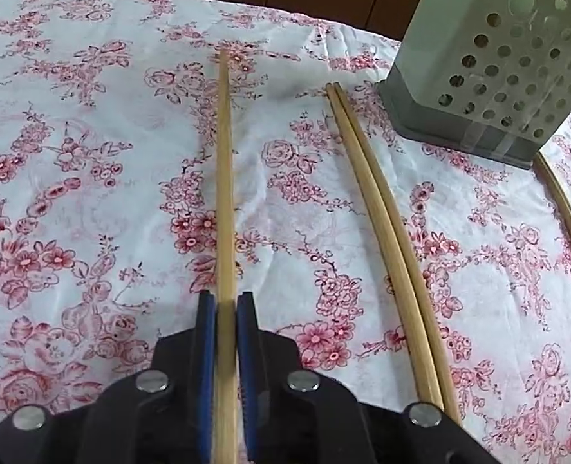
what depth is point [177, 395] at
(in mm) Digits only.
77
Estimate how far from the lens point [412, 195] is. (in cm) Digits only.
19
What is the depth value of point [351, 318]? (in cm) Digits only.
14
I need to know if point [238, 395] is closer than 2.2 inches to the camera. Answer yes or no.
no
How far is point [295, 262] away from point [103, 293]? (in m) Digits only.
0.07
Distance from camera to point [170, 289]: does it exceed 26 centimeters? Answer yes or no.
no
